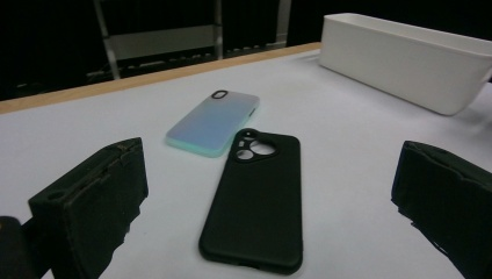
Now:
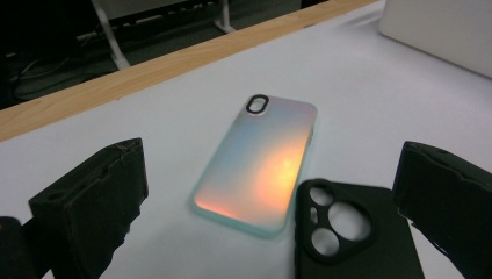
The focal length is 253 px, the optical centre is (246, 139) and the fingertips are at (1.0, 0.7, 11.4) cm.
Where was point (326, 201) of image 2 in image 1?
[251, 139]
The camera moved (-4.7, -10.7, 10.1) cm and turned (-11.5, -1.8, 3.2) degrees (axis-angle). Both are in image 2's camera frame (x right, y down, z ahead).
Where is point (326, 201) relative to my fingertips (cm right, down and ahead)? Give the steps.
Match in image 1: (251, 139)
Lens distortion: small
Corrected for the turn = (251, 139) rotated by (11.5, 1.8, -3.2) degrees = (258, 87)
Parallax in y = 87 - 201 = -114 px
Pixels from centre = 87 - 139 = -52 px
Depth = (focal length · move down - pixels from centre · move ahead) / parallax = (253 · (-10.7) - (-52) · 10.1) / (-114) = (-2707.1 - (-525.2)) / (-114) = -2181.9 / (-114) = 19.1 cm
Right of the camera = (x - centre x) · depth / focal length = (326 - 246) · 19.1 / 253 = 6.0 cm
Down from the camera = (y - centre y) · depth / focal length = (201 - 139) · 19.1 / 253 = 4.7 cm
Offset = (right, down, depth) - fingertips = (6.0, 4.7, 19.1) - (1.0, 0.7, 11.4) = (5.0, 4.0, 7.7) cm
Between the fingers? no
